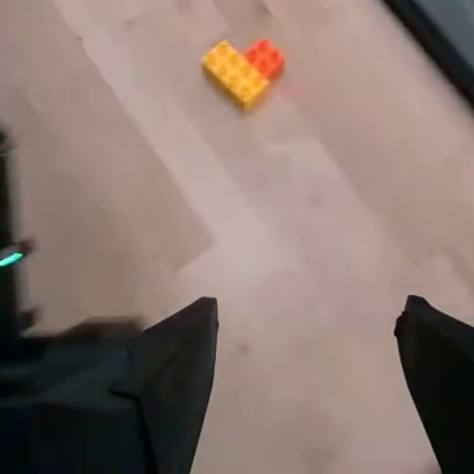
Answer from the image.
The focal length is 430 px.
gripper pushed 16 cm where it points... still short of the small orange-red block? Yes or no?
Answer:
Yes
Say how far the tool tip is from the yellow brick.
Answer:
Approx. 36.2 cm
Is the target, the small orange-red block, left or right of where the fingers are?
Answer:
Left
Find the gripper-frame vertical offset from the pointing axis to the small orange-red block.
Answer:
Up: 7.6 cm
